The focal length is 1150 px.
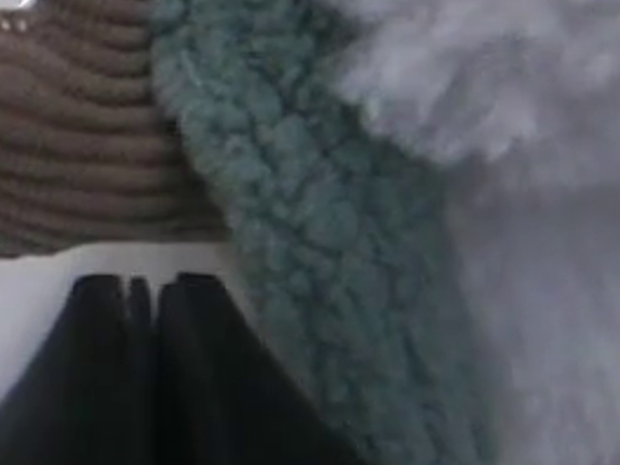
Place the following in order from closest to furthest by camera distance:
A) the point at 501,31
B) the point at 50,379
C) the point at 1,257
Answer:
the point at 50,379 < the point at 501,31 < the point at 1,257

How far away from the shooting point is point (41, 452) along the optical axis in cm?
8.1

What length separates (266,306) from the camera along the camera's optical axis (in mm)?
133

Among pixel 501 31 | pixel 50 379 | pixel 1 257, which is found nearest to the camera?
pixel 50 379

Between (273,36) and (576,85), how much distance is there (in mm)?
33

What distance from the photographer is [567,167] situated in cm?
12.6

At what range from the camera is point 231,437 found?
0.283 feet

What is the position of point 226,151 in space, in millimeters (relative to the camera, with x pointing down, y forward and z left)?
(-9, 128, 9)

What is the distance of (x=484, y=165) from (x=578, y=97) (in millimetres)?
15

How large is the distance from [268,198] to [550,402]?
57mm

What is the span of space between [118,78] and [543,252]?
0.056m

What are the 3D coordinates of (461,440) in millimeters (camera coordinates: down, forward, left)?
(24, 144, -17)

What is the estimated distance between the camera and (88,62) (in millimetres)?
125

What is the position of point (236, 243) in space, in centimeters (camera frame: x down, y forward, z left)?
(0.1, 13.1, 0.8)

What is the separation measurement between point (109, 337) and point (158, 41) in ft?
0.135

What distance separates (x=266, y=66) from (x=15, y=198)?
0.032m

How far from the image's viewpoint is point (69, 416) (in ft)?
0.283

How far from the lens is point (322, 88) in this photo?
0.419 ft

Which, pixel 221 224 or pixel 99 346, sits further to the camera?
pixel 221 224

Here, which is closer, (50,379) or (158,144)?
(50,379)

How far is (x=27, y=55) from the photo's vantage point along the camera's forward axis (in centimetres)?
12.2

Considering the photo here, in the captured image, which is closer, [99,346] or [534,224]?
[99,346]

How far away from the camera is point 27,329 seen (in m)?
0.265
